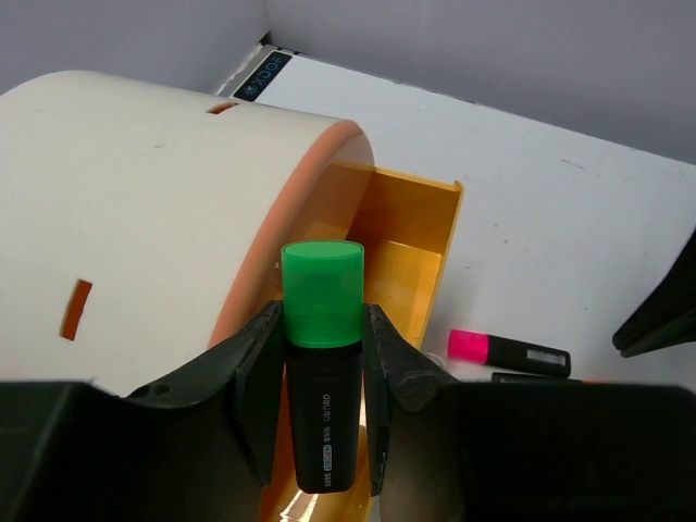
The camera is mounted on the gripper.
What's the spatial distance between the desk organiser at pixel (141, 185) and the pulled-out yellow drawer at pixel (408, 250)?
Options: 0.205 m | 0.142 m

0.205 m

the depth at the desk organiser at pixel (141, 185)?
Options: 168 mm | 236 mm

168 mm

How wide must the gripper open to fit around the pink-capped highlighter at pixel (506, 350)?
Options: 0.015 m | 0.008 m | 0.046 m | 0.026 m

0.026 m

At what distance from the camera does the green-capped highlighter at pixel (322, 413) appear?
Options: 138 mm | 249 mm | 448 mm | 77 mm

138 mm

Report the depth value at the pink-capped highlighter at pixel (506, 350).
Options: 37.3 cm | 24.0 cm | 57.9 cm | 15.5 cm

37.3 cm

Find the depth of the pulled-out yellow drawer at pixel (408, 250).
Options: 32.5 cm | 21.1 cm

32.5 cm

